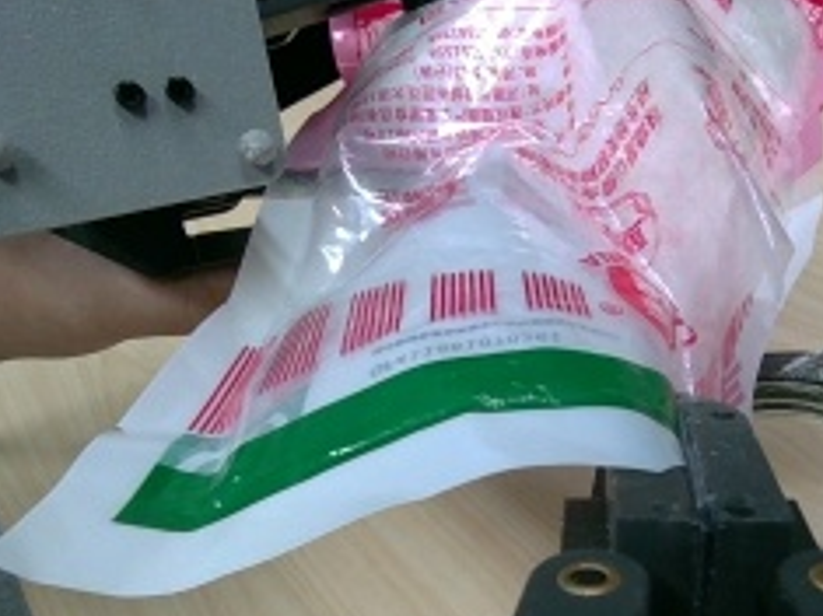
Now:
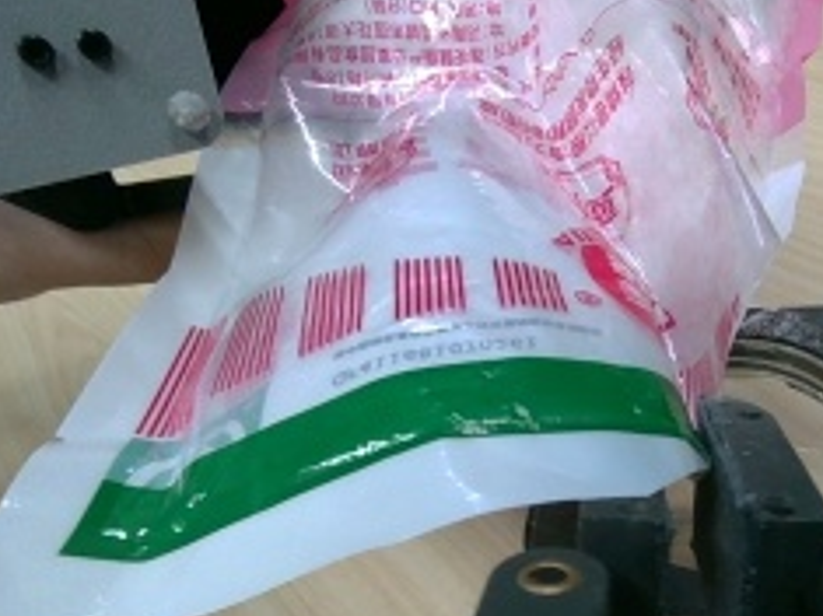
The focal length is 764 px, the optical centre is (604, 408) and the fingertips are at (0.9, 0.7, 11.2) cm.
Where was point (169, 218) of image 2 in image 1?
[230, 266]
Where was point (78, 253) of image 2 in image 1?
[147, 303]
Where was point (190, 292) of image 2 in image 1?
[247, 316]
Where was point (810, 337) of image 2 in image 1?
out of view
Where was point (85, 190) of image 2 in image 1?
[160, 240]
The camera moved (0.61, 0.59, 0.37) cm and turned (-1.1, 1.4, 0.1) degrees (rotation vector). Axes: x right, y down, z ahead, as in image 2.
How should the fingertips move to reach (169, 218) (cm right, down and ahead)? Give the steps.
In image 1: (230, 266)
Lens distortion: small
Corrected for the turn = (230, 266) rotated by (1.1, -1.4, -0.1) degrees = (205, 250)
Parallax in x = 205 - 169 = 36 px
Pixels from centre = 205 - 604 = -399 px
Depth = (focal length × move right - pixels from centre × move ahead) / parallax = (764 × 0.61 - (-399) × 0.37) / 36 = (466.04 - (-147.63)) / 36 = 613.67 / 36 = 17.0 cm
Right of the camera = (x - centre x) × depth / focal length = (169 - 604) × 17.0 / 764 = -9.7 cm
Down from the camera = (y - centre y) × depth / focal length = (218 - 408) × 17.0 / 764 = -4.2 cm
Offset = (right, down, depth) - fingertips = (-9.7, -4.2, 17.0) - (0.9, 0.7, 11.2) = (-10.6, -4.9, 5.8) cm
Between the fingers? no
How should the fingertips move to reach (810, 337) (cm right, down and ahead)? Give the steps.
In image 1: out of view, so can't triangulate
Depth by eye ≈ 16.0 cm
Right of the camera = (x - centre x) × depth / focal length = (810 - 604) × 16.0 / 764 = 4.3 cm
Down from the camera = (y - centre y) × depth / focal length = (337 - 408) × 16.0 / 764 = -1.5 cm
Offset = (right, down, depth) - fingertips = (4.3, -1.5, 16.0) - (0.9, 0.7, 11.2) = (3.4, -2.2, 4.8) cm
Between the fingers? no
